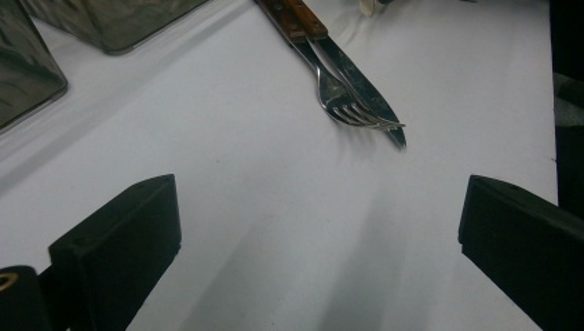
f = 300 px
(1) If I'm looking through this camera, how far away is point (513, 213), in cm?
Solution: 7.0
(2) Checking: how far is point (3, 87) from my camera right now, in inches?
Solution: 5.4
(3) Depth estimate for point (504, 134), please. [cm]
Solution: 18.6
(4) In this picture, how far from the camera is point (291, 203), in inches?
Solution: 5.6
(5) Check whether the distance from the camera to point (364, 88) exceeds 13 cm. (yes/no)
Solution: yes
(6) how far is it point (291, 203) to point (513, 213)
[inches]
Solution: 3.5
